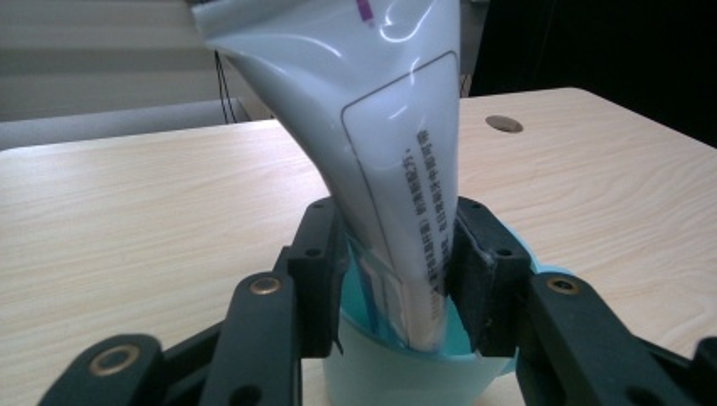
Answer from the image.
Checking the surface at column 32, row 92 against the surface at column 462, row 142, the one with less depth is the surface at column 462, row 142.
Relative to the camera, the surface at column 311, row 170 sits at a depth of 0.36 m.
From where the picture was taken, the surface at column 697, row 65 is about 0.82 m away.
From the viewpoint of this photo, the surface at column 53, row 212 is 0.28 m away.
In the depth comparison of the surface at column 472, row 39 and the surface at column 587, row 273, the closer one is the surface at column 587, row 273.
